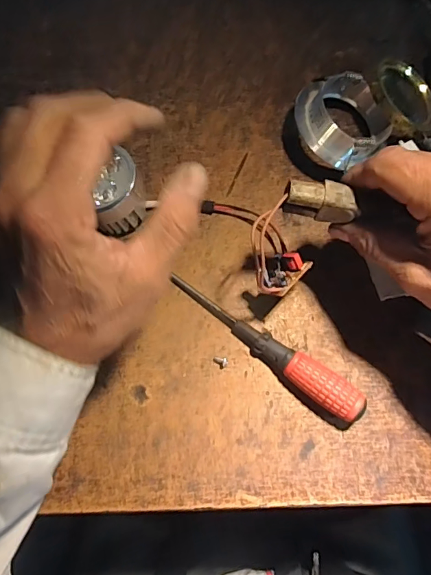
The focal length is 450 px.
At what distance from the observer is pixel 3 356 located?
0.720 ft

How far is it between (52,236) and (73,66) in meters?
0.264

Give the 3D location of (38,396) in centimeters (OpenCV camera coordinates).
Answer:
(-8.7, 5.4, 22.0)

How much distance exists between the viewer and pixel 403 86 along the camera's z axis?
0.372 meters

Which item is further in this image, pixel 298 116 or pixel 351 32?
pixel 351 32

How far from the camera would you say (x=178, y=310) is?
0.329 metres

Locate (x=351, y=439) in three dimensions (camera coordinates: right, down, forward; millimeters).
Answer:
(93, 104, 307)

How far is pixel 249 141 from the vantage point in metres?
0.369

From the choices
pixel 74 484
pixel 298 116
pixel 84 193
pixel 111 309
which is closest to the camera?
pixel 84 193

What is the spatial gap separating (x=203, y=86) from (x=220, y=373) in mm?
243

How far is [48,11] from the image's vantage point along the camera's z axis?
1.302ft

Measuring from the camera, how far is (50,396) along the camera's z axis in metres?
0.223

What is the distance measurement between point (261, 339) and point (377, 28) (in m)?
0.308

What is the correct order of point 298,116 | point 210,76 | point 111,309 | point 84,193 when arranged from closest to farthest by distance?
point 84,193
point 111,309
point 298,116
point 210,76

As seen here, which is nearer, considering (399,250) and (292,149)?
(399,250)

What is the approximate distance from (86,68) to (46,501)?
1.116 feet

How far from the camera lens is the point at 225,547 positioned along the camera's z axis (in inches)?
21.09

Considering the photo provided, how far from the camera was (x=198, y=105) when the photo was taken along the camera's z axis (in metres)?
0.378

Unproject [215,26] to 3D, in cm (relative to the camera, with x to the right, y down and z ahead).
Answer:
(0.0, -23.3, 39.8)

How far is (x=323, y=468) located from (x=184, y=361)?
119 mm

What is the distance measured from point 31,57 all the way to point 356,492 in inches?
16.92

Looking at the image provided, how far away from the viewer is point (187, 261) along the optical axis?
338 millimetres

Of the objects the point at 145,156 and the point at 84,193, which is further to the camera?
the point at 145,156
